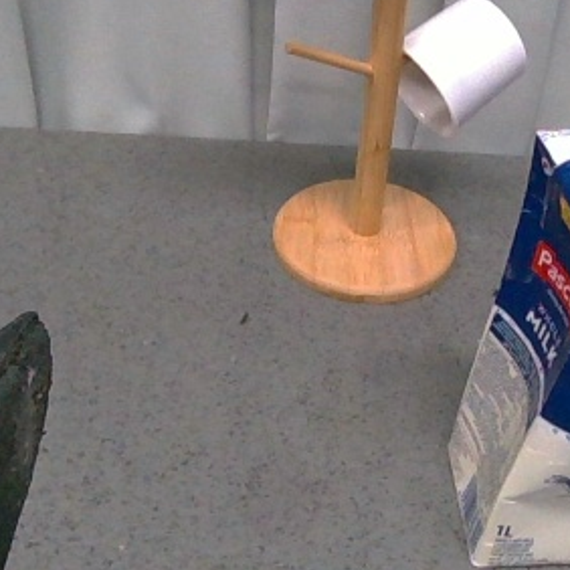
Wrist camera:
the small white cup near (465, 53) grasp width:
3.4 in
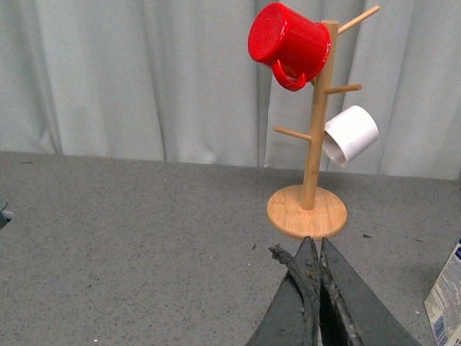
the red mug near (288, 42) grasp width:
3.7 in
